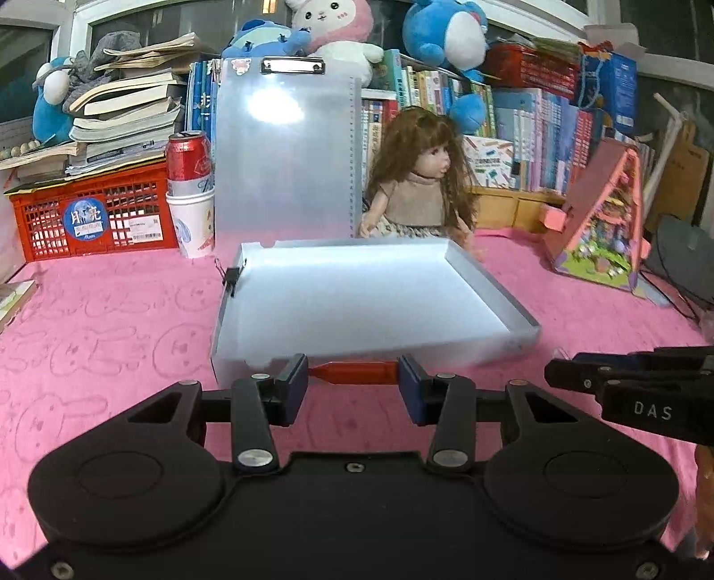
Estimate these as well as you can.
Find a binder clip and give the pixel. [231, 278]
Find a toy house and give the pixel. [603, 223]
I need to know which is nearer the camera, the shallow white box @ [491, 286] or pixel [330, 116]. the shallow white box @ [491, 286]
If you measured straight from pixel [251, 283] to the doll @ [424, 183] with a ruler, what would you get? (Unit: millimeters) 293 mm
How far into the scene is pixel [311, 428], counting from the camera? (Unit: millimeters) 225 mm
